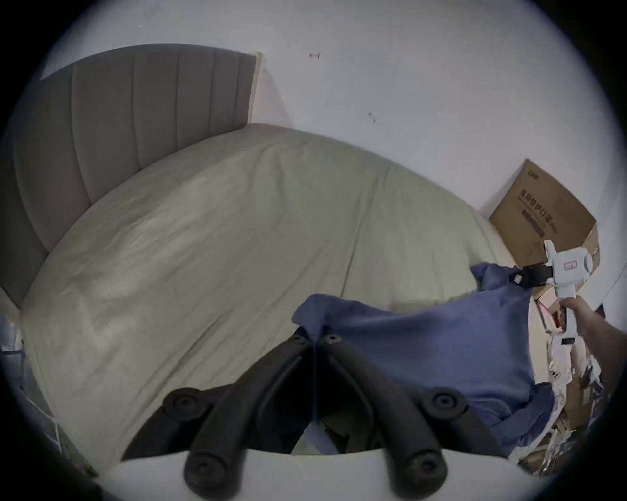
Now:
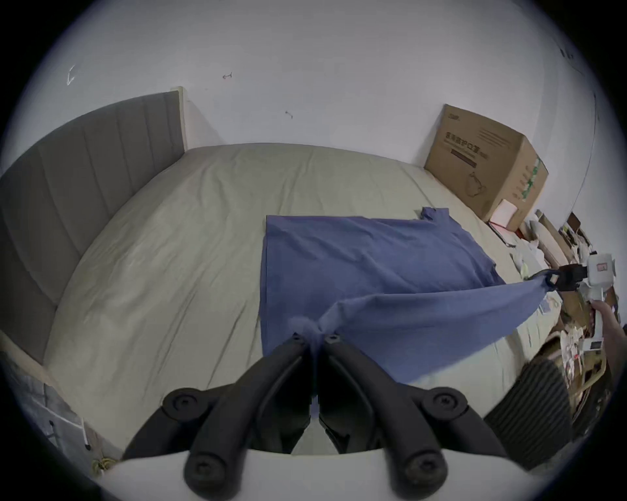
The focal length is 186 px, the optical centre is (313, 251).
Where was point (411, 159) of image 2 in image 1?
[480, 206]
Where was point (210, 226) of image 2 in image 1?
[255, 224]
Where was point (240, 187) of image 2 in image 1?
[306, 181]
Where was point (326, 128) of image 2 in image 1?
[406, 144]
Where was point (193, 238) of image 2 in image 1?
[228, 233]
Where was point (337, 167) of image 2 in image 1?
[415, 193]
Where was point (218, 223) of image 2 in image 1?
[268, 222]
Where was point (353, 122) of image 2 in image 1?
[435, 148]
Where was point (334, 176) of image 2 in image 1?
[412, 203]
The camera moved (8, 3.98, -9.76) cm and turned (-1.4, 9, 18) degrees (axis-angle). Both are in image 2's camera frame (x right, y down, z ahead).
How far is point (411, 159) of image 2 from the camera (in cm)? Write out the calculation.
Same point in image 1: (480, 206)
Lens distortion: too large to triangulate
Depth ~ 102.7 cm
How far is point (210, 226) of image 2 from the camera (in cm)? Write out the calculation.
Same point in image 1: (255, 224)
Lens distortion: too large to triangulate
Depth ~ 35.1 cm
